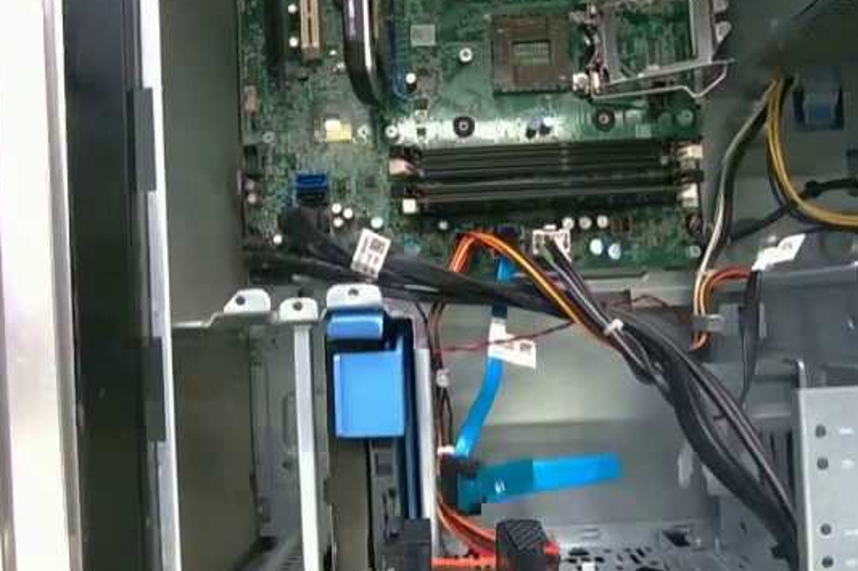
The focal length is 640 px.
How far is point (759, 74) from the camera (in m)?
0.321
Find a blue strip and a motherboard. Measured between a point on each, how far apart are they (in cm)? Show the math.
Blue strip: pixel (470, 433), depth ≈ 28.8 cm
Motherboard: pixel (456, 71), depth ≈ 34.4 cm
Offset across the image ≈ 18.4 cm
Depth offset = 34.4 - 28.8 = 5.6 cm
Total distance = sqrt(offset across the image^2 + depth offset^2) = sqrt(18.4^2 + 5.6^2) = 19.2 cm
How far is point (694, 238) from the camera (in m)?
0.334
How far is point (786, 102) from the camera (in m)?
0.348
